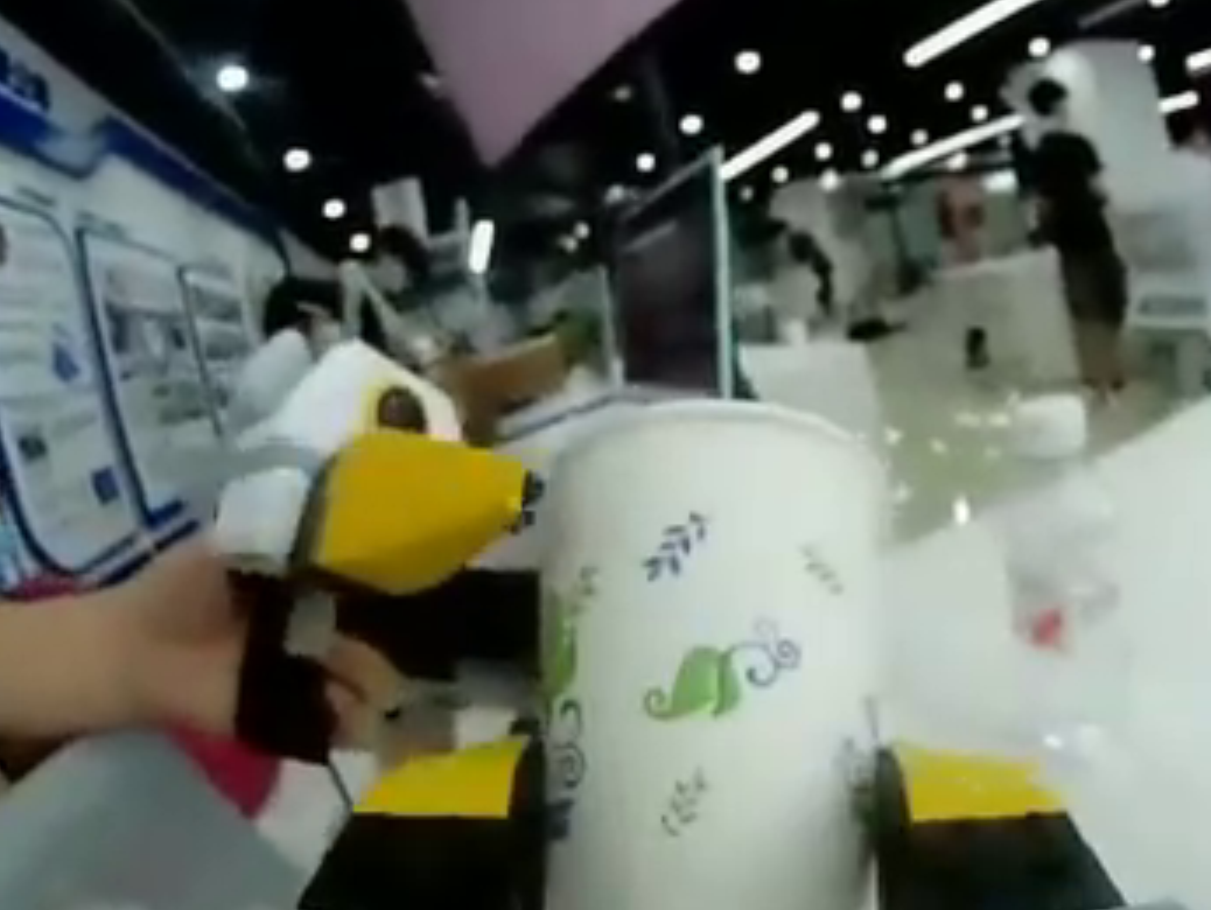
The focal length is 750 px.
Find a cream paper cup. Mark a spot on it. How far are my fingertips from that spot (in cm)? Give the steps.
Where the fingertips would meet: pixel (766, 730), depth ≈ 12.8 cm
Cream paper cup: pixel (708, 572), depth ≈ 10.6 cm
Forward = object depth − fingertip depth = 10.6 − 12.8 = -2.2 cm
Right of the fingertips ≈ -1.1 cm
Down from the fingertips ≈ -3.5 cm
Distance = √(forward² + right² + down²) = √((-2.2)² + (-1.1)² + (-3.5)²) = 4.3 cm
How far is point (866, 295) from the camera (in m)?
5.10
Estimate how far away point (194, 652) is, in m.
0.19
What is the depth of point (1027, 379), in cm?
442.7
